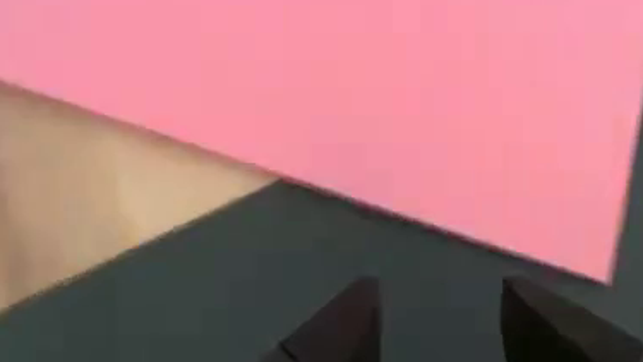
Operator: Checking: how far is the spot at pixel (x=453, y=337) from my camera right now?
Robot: 15.0 cm
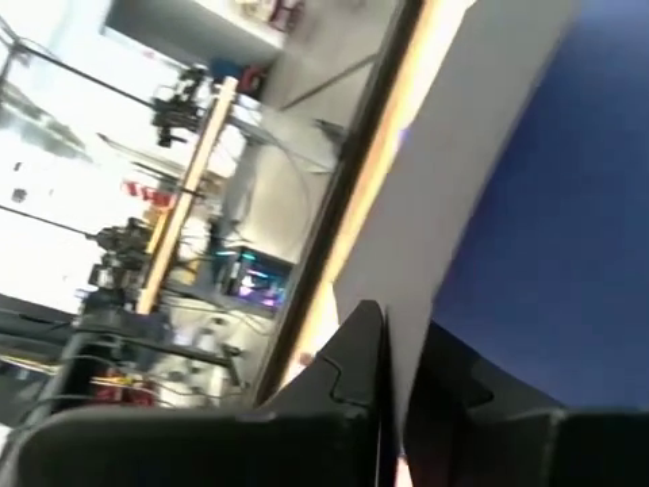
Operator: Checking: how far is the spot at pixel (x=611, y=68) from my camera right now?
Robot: 18.9 cm
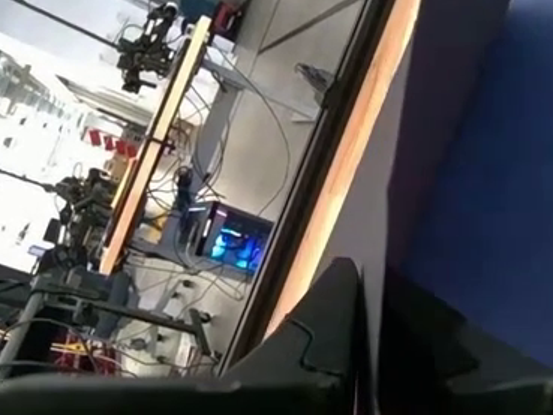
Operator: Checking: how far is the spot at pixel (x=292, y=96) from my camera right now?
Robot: 345.1 cm
